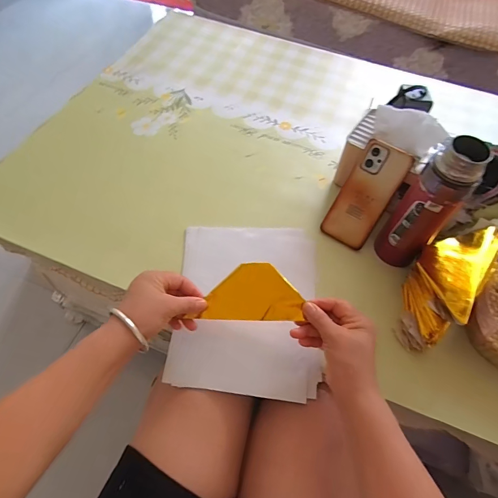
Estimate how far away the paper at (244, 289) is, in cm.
46.2
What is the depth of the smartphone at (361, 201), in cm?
55.2
